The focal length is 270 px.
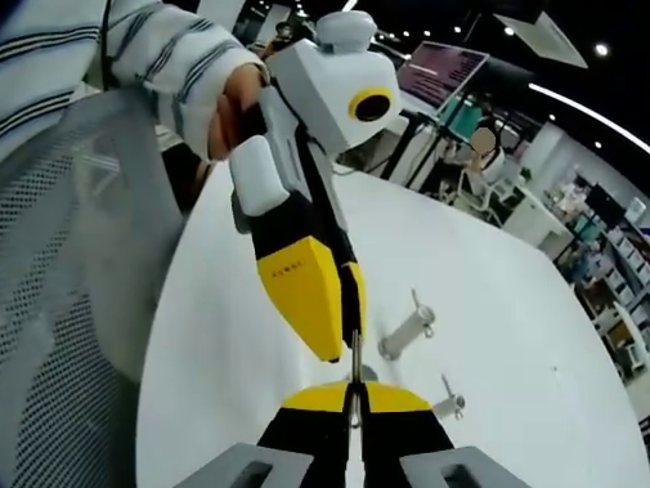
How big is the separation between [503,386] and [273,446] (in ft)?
1.106

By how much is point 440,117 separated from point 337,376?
2.040 m

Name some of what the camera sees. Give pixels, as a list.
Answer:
- cotter (355, 362)

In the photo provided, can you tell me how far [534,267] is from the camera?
65.8cm

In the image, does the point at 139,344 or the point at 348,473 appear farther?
the point at 139,344

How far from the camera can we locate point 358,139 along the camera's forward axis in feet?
0.559

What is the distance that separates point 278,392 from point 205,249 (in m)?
0.159

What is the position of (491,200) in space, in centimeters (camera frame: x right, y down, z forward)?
(212.8, -60.8, 306.8)

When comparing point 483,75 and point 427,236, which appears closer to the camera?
point 427,236

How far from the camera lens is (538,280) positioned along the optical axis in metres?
0.590

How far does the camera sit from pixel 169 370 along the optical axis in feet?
0.534

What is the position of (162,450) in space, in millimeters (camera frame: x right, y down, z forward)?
(-111, 129, 117)

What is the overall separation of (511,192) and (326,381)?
3643mm

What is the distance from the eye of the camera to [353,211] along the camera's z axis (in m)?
0.435

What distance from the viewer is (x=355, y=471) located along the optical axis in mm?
149

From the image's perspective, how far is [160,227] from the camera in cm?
24.3

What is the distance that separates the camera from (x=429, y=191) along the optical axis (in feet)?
7.691

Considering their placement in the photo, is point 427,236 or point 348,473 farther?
point 427,236
